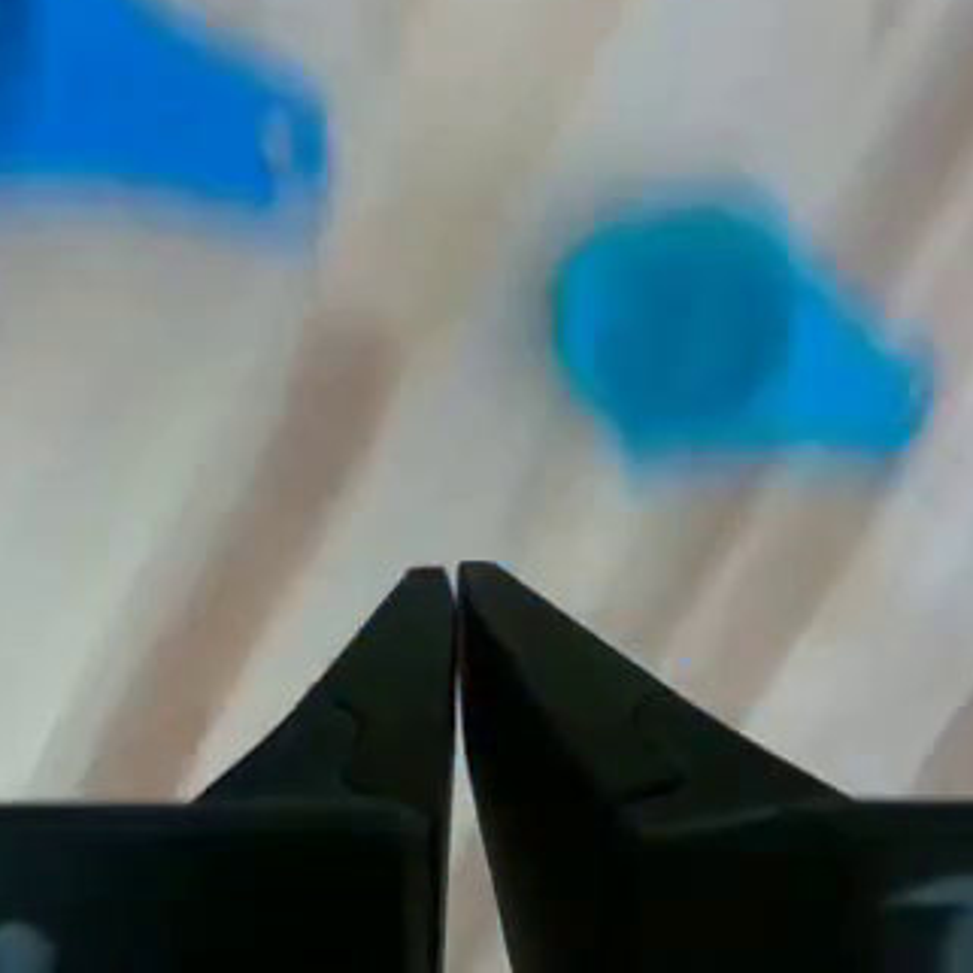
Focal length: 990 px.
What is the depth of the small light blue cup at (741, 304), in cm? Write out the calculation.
Actual size ≈ 6.8 cm
Opposite edges: (740, 195), (743, 452)
Apparent size = √((743 − 740)² + (452 − 195)²) = 257 px
Depth = focal length × actual size / apparent size = 990 × 6.8 / 257 = 26.2 cm
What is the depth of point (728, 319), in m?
0.268
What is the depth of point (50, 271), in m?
0.240
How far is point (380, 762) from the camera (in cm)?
6.3
